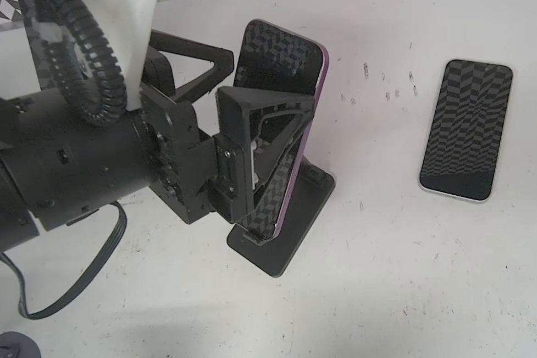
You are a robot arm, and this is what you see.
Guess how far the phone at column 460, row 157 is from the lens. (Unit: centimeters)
The camera is 37.9cm from the phone at column 460, row 157.
